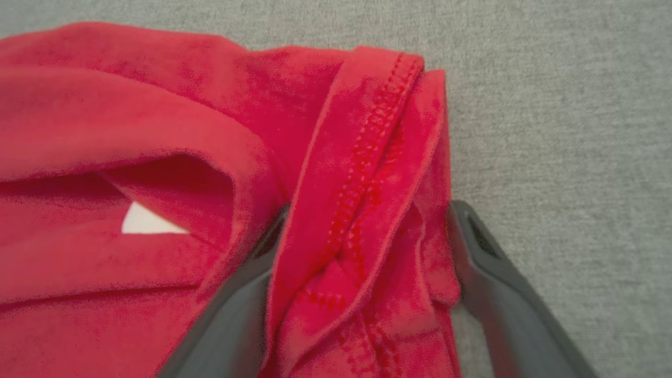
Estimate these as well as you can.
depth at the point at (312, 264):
8.5 centimeters
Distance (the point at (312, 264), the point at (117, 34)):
10.6 centimeters
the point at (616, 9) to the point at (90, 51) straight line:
18.1 centimeters
